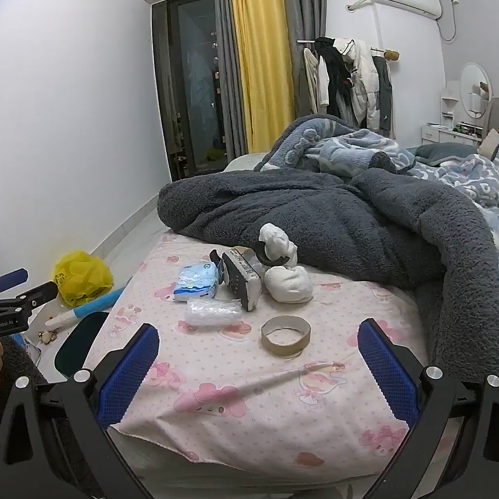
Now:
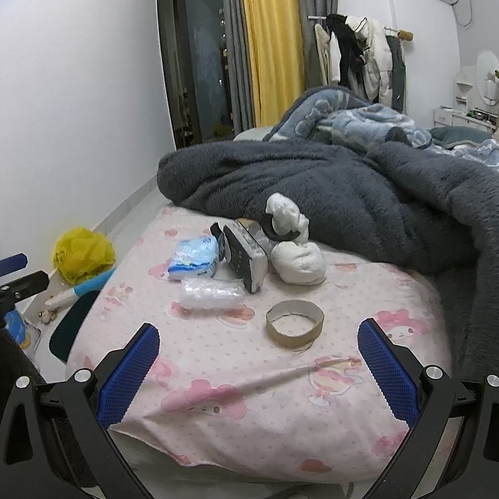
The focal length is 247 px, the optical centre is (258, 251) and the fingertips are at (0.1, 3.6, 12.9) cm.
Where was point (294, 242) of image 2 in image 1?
[284, 266]
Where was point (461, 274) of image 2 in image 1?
[436, 287]
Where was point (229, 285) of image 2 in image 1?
[228, 304]
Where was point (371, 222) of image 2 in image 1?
[352, 246]
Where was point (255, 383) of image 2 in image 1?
[253, 385]
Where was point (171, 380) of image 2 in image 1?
[181, 385]
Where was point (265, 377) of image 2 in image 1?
[261, 380]
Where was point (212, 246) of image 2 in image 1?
[211, 271]
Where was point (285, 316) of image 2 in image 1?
[277, 329]
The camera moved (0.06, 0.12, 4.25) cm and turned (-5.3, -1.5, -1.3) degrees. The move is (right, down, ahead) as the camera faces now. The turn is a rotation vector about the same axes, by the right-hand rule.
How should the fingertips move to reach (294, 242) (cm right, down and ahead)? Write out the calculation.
Same point in image 1: (284, 266)
Lens distortion: small
Without the rotation = (284, 266) rotated by (5.3, 1.5, 1.3) degrees = (290, 244)
Parallax in x = 290 - 294 = -4 px, too small to triangulate
Depth by eye ~ 28.9 cm
Right of the camera = (x - centre x) * depth / focal length = (294 - 258) * 28.9 / 247 = 4.2 cm
Down from the camera = (y - centre y) * depth / focal length = (242 - 251) * 28.9 / 247 = -1.1 cm
From the fingertips = (right, down, depth) - fingertips = (4.2, -1.1, 28.9) - (0.1, 3.6, 12.9) = (4.1, -4.7, 16.0) cm
Between the fingers? no
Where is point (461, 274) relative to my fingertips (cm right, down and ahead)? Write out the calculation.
Same point in image 1: (436, 287)
Lens distortion: too large to triangulate
Depth by eye ~ 21.2 cm
Right of the camera ~ 23.4 cm
Down from the camera ~ 2.6 cm
From the fingertips = (right, down, depth) - fingertips = (23.4, 2.6, 21.2) - (0.1, 3.6, 12.9) = (23.3, -1.0, 8.3) cm
Between the fingers? no
